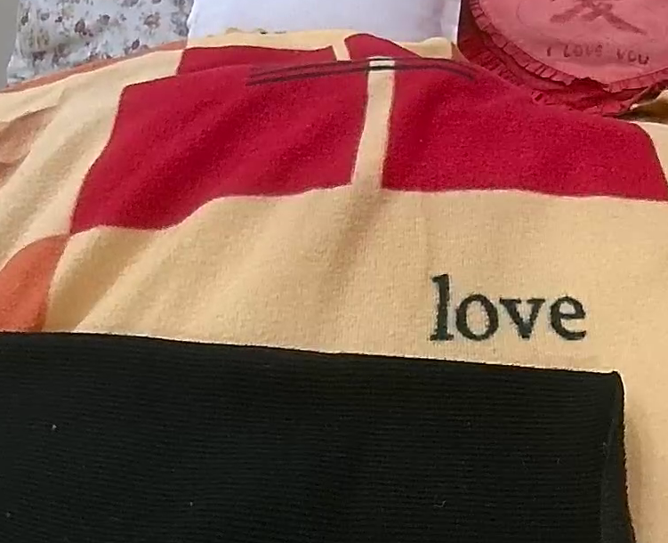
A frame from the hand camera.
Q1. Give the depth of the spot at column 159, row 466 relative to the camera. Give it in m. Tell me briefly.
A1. Estimated at 0.132 m.

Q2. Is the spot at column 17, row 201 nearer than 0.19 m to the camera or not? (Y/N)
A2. N

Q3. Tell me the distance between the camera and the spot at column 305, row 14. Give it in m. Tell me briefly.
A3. Roughly 0.697 m.

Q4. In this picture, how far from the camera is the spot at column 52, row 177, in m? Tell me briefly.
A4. Roughly 0.244 m.

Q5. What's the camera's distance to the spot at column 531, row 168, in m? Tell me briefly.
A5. Approximately 0.218 m.

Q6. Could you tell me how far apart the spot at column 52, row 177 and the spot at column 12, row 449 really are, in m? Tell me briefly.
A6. 0.148 m

